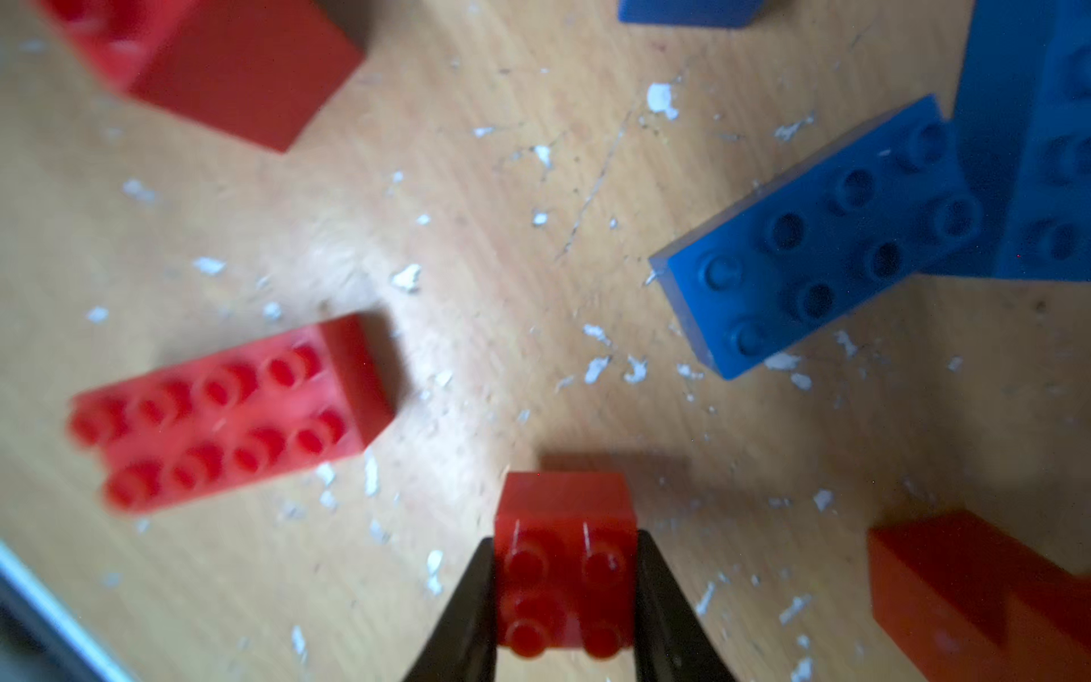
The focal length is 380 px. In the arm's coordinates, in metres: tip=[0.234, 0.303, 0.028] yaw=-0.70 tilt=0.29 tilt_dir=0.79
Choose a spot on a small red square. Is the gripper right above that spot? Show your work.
Small red square: at (566, 566)
Where the gripper would land: (554, 556)
Error right in the image: about 0.003 m
Error up in the image: about 0.006 m (as if seen from straight overhead; perspective puts the point's pixel below the landing spot)
Image right, in the arm's axes = (cos(yaw), sin(yaw)) = (cos(-0.70), sin(-0.70)) = (0.765, -0.644)
Image up, in the arm's axes = (-sin(yaw), cos(yaw)) = (0.644, 0.765)
Move = error right * image right + error up * image up = 0.003 * (0.765, -0.644) + 0.006 * (0.644, 0.765) = (0.006, 0.003) m
New position = tip + move = (0.234, 0.303) + (0.006, 0.003) = (0.240, 0.306) m
Distance to move = sqrt(0.006^2 + 0.003^2) = 0.007 m
Lined up (within 0.02 m)? 0.007 < 0.02, so yes
